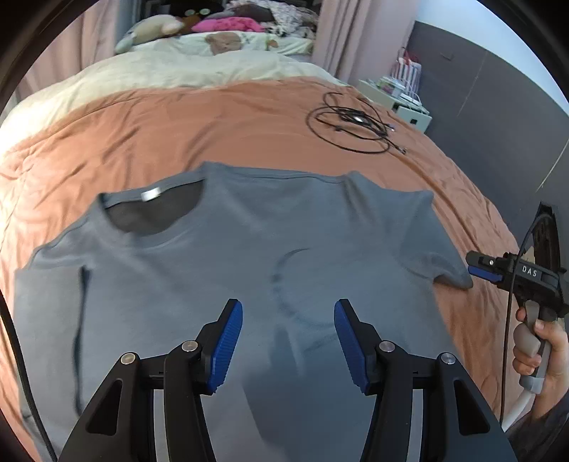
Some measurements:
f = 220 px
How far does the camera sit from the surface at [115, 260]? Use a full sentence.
In camera coordinates, the surface at [115, 260] has a depth of 0.191m.
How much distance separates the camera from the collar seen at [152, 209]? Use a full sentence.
Along the camera's viewing axis, the collar seen at [152, 209] is 0.233m out.
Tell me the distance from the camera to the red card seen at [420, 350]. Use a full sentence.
I can't answer that: there isn't a red card in the photo.
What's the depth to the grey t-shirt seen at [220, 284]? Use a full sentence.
The grey t-shirt seen at [220, 284] lies at roughly 0.202m from the camera.
